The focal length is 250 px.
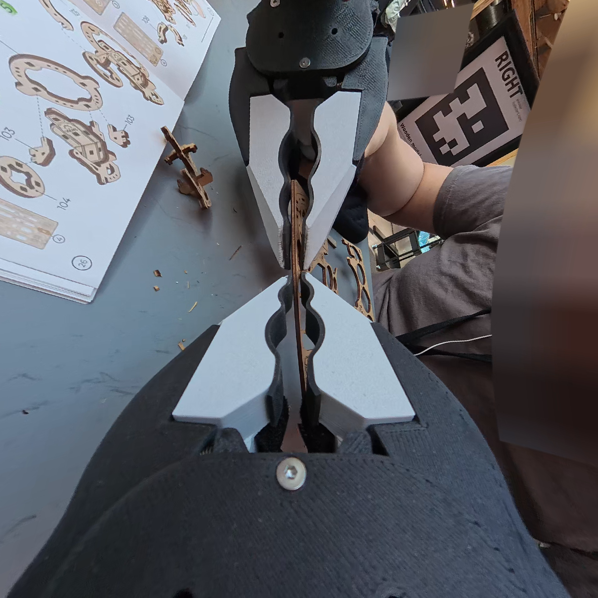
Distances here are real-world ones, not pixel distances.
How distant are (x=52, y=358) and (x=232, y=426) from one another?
0.081 m

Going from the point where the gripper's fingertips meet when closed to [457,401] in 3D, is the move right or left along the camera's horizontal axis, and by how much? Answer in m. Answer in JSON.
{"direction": "right", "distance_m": 0.043}

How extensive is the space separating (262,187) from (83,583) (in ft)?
0.501

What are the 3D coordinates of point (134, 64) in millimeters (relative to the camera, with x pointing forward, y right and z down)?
(141, -92, -131)

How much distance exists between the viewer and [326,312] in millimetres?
102

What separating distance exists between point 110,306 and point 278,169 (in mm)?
111

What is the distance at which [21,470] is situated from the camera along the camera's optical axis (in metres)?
0.081

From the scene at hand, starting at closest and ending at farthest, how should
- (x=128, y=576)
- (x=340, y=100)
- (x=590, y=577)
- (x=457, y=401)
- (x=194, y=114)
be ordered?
1. (x=128, y=576)
2. (x=457, y=401)
3. (x=340, y=100)
4. (x=194, y=114)
5. (x=590, y=577)

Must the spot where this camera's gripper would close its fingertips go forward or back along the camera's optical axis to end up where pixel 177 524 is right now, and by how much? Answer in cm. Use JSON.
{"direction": "back", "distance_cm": 10.9}

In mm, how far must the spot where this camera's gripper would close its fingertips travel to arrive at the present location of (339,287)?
124

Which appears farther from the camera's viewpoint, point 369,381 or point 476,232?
point 476,232

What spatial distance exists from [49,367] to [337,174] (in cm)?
15.5

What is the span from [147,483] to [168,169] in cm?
16.3

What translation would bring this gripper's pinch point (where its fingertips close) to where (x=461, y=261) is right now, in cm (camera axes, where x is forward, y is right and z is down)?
(18.3, 21.8, -3.6)

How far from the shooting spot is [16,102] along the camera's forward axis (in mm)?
99

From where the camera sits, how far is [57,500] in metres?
0.085

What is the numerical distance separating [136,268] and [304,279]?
0.083m

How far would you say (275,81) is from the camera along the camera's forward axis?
0.486ft

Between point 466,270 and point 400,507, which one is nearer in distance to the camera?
point 400,507

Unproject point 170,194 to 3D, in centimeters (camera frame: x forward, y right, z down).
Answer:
(15.0, -7.7, -6.3)

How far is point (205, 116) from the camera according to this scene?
19.0cm

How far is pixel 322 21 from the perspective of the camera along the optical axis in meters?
0.140

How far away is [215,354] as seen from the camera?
0.083 m

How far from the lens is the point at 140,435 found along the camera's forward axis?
0.199ft

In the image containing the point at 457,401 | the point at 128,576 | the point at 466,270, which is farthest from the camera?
the point at 466,270

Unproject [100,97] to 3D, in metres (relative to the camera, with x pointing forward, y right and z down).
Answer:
(0.120, -0.095, -0.097)
